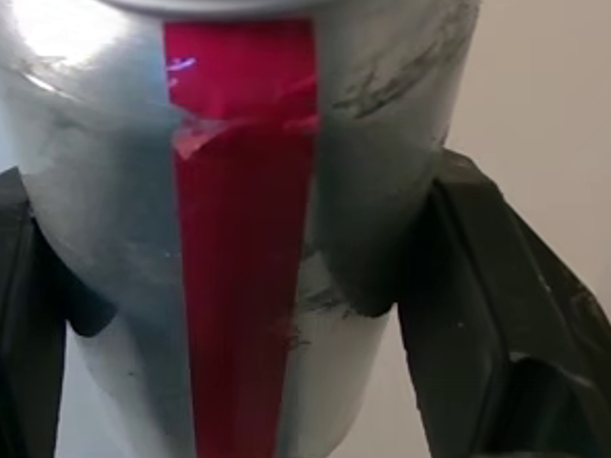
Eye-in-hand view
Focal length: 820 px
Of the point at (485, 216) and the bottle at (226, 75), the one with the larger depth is the point at (485, 216).
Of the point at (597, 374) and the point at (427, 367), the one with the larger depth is the point at (427, 367).
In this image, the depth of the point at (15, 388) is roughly 0.08 metres.
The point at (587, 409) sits 0.08 metres from the camera.
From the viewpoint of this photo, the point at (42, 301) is 0.10 metres away.
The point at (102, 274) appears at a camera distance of 0.09 metres.
